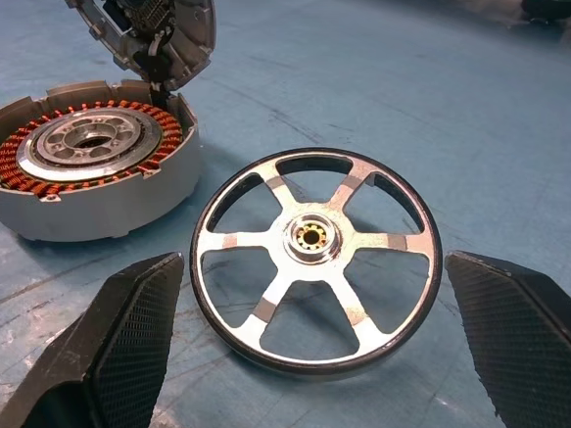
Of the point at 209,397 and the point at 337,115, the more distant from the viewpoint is the point at 337,115.
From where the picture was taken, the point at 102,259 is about 16 centimeters away.
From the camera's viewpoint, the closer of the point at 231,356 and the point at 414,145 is the point at 231,356.
